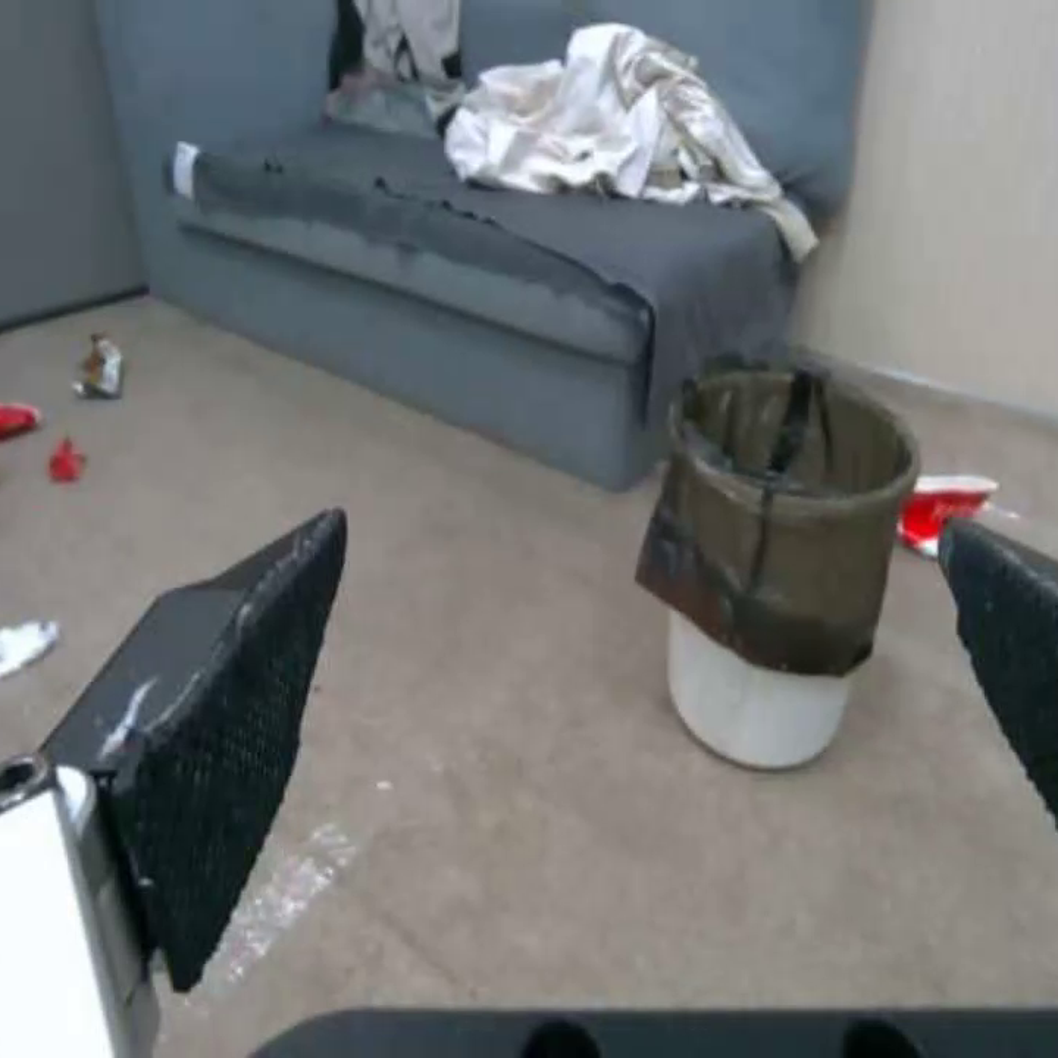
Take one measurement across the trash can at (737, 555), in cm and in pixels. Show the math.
Actual size ≈ 22.4 cm
Edges: (646, 532), (884, 593)
Apparent size = √((884 - 646)² + (593 - 532)²) = 246 px
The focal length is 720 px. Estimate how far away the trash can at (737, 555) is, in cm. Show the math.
Depth = focal length × actual size / apparent size = 720 × 22.4 / 246 = 65.6 cm
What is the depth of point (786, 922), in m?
0.60
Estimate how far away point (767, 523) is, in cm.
61.2
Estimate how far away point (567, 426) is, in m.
1.14
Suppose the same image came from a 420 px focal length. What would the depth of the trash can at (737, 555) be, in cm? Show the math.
Depth = focal length × actual size / apparent size = 420 × 22.4 / 246 = 38.2 cm
